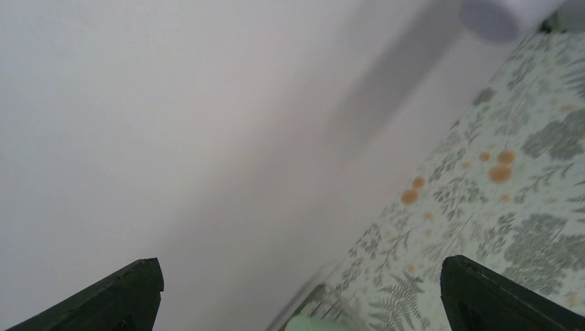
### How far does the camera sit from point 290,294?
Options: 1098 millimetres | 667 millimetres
667 millimetres

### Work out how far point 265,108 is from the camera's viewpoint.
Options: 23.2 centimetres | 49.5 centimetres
49.5 centimetres

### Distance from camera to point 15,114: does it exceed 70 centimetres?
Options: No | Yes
No

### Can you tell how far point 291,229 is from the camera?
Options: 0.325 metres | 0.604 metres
0.604 metres

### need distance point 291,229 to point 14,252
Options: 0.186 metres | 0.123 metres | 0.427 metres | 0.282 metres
0.427 metres

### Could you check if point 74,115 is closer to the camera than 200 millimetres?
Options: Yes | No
No

